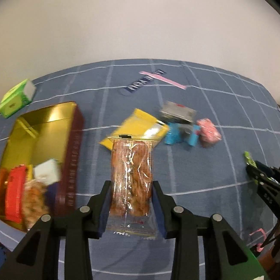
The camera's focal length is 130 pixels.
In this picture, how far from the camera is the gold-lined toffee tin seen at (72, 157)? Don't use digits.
One hundred eighty-three millimetres
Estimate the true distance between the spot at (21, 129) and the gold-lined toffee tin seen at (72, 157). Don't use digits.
One hundred ninety-one millimetres
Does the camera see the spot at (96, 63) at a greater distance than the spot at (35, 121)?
Yes
